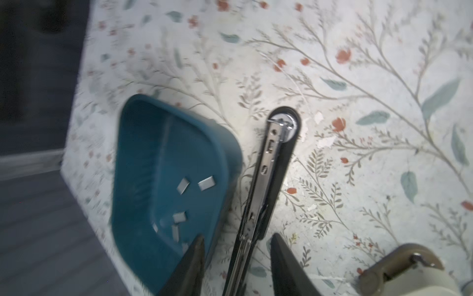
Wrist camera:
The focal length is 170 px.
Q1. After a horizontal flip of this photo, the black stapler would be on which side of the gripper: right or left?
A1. Left

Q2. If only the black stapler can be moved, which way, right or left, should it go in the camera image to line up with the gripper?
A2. Left

